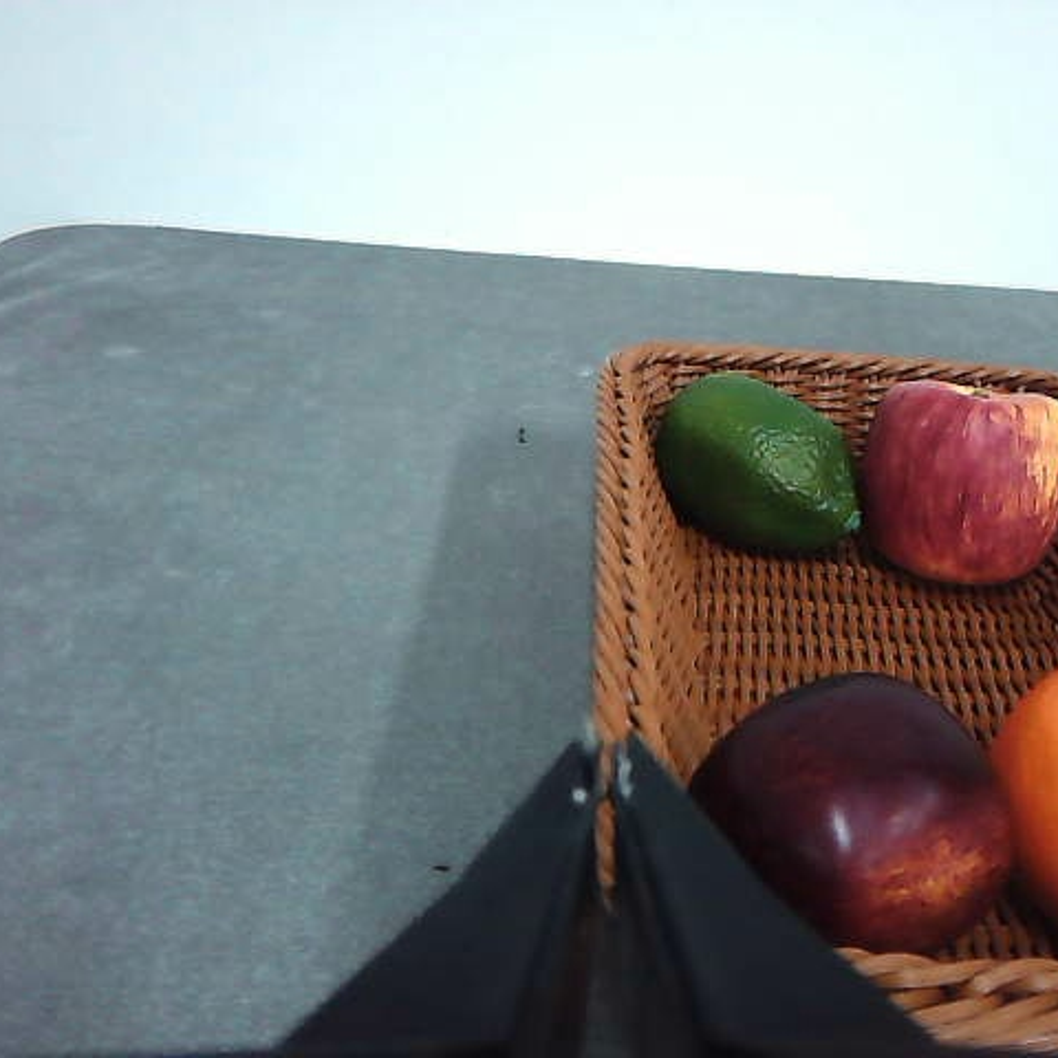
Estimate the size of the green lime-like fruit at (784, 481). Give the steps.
Physical span ≈ 8.1 cm
Edges: (663, 421), (860, 519)
Apparent span = sqrt((860 - 663)^2 + (519 - 421)^2) = 220 px
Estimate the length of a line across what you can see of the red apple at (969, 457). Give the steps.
Physical span ≈ 6.5 cm
Edges: (955, 580), (977, 390)
Apparent span = sqrt((977 - 955)^2 + (580 - 390)^2) = 191 px
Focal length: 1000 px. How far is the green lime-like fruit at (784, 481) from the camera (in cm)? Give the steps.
Depth = focal length * physical span / apparent span = 1000 * 8.1 / 220 = 36.8 cm
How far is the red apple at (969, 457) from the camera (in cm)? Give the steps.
Depth = focal length * physical span / apparent span = 1000 * 6.5 / 191 = 34.0 cm
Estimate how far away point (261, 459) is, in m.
0.43
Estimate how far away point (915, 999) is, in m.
0.17
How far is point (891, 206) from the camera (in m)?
0.69
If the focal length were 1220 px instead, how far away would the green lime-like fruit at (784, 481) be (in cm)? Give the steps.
Depth = focal length * physical span / apparent span = 1220 * 8.1 / 220 = 44.9 cm
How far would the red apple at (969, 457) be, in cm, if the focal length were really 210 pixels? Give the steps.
Depth = focal length * physical span / apparent span = 210 * 6.5 / 191 = 7.1 cm
